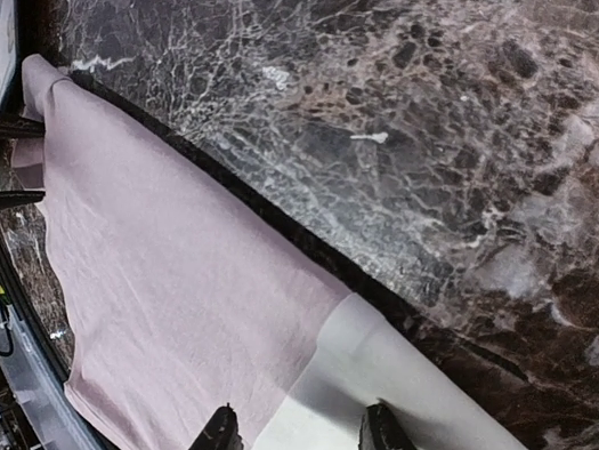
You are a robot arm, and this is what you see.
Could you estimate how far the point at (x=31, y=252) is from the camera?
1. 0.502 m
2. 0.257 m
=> 2
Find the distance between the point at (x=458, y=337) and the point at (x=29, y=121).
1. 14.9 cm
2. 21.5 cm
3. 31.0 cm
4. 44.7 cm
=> 2
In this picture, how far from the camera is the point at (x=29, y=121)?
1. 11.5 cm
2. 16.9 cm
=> 2
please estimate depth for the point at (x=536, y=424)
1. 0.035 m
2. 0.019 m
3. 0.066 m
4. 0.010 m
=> 3
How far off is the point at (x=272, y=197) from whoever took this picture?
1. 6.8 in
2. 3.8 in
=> 2
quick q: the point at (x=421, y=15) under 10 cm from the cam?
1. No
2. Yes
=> 2
